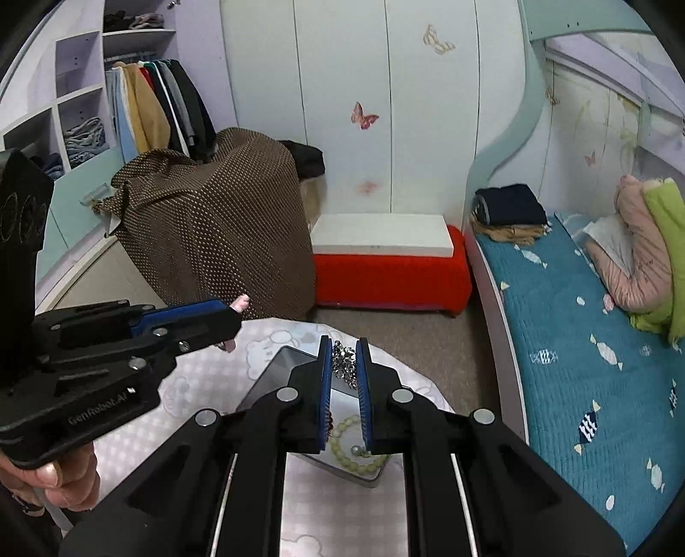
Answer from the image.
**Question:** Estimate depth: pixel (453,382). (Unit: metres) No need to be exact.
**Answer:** Approximately 0.97 metres

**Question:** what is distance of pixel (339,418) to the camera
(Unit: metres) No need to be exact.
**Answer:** Approximately 0.26 metres

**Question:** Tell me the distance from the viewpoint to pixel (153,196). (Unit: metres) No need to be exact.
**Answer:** Approximately 0.58 metres

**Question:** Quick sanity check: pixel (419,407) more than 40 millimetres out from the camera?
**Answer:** Yes

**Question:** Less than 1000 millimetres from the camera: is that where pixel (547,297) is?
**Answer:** Yes

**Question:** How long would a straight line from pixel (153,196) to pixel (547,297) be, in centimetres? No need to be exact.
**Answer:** Approximately 127 centimetres

